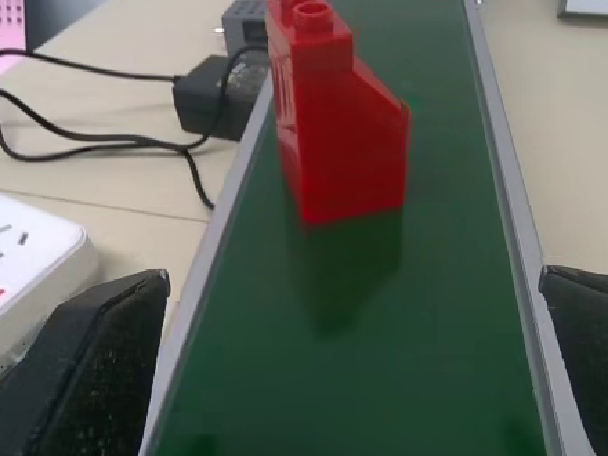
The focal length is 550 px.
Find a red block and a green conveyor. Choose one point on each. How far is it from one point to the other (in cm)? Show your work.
Red block: at (332, 112), depth: about 14.4 cm
Green conveyor: at (368, 359), depth: about 12.9 cm
Gap in the image plane: about 6.3 cm
Depth gap = 14.4 - 12.9 = 1.5 cm
Total distance = sqrt(gap in the image plane^2 + depth gap^2) = sqrt(6.3^2 + 1.5^2) = 6.5 cm
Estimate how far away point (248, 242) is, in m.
0.166
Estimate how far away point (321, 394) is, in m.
0.123
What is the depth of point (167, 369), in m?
0.132
